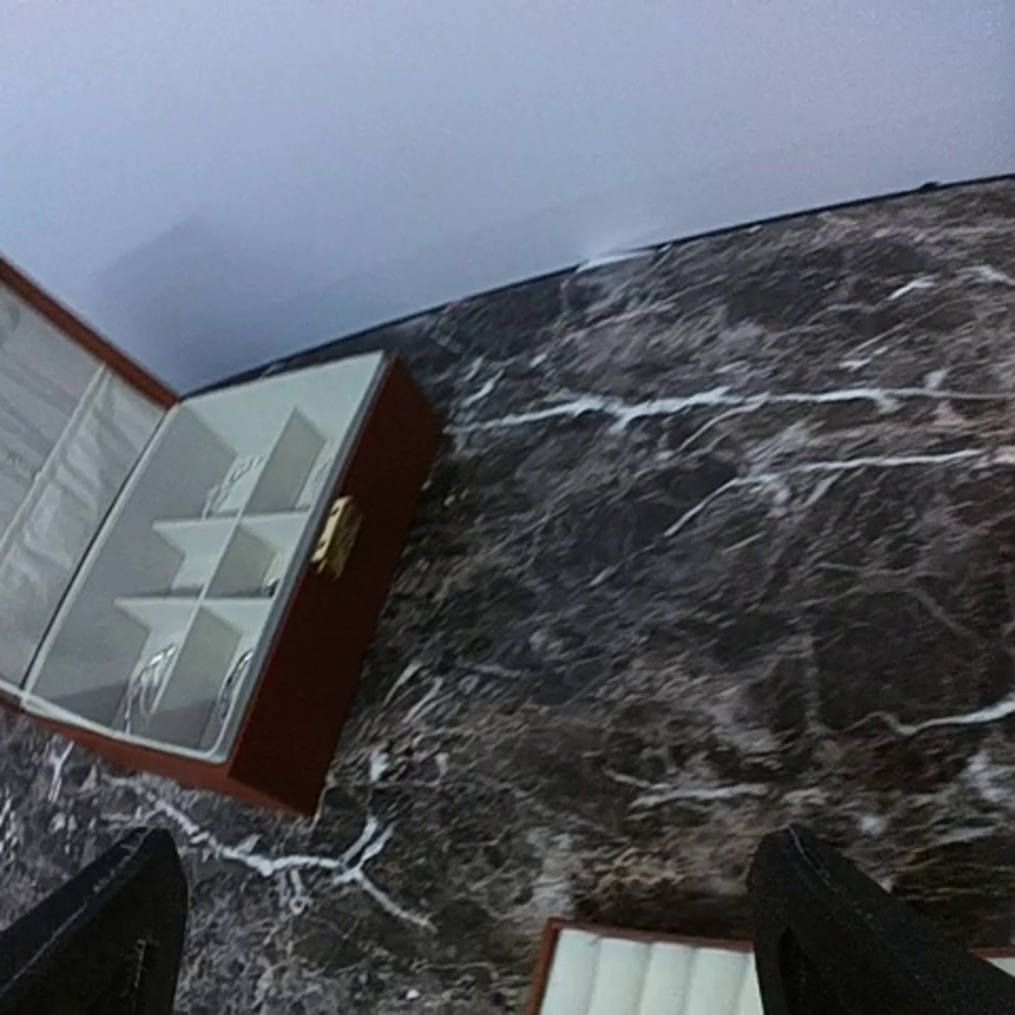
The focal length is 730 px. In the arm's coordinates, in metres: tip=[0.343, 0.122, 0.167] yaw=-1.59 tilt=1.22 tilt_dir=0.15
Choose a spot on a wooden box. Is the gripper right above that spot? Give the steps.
Wooden box: at (142, 565)
Where the gripper would land: (652, 959)
Offset right in the picture ≈ -0.263 m
Offset up in the picture ≈ 0.221 m
Picture right, in the arm's axes = (cos(yaw), sin(yaw)) = (cos(-1.59), sin(-1.59)) = (-0.019, -1.000)
Picture up, in the arm's axes = (-sin(yaw), cos(yaw)) = (1.000, -0.019)
Move = offset right × picture right + offset up × picture up = -0.263 × (-0.019, -1.000) + 0.221 × (1.000, -0.019) = (0.226, 0.259) m
Goal = tip + move = (0.343, 0.122) + (0.226, 0.259) = (0.569, 0.381) m
Distance to move = √(0.226² + 0.259²) = 0.344 m
Lined up (within 0.02 m)? 0.344 ≥ 0.02, so no
